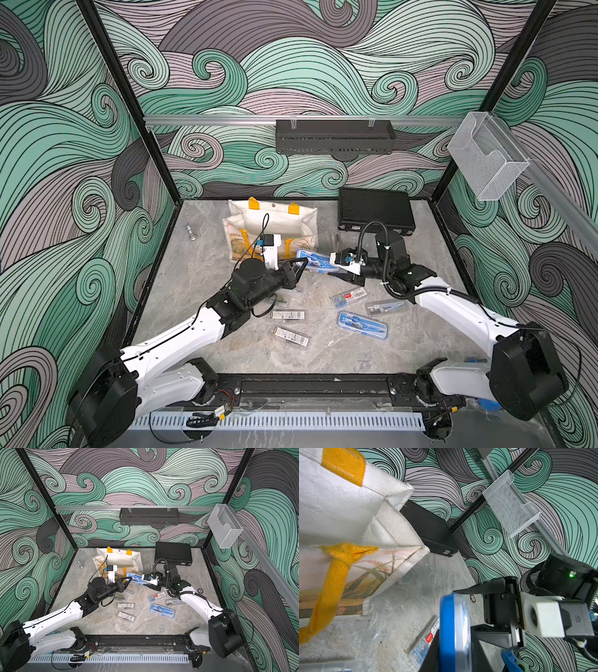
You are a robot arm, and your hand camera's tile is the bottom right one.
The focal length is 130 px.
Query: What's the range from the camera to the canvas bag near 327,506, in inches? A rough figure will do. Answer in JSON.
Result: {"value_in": 7}
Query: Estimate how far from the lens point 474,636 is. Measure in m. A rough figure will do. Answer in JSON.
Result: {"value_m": 0.08}
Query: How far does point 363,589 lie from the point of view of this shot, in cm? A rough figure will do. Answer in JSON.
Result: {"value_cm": 21}
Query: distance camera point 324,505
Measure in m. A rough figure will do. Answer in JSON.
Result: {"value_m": 0.18}
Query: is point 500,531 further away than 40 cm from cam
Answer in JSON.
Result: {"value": true}
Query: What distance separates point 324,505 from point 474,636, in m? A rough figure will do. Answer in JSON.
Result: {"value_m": 0.23}
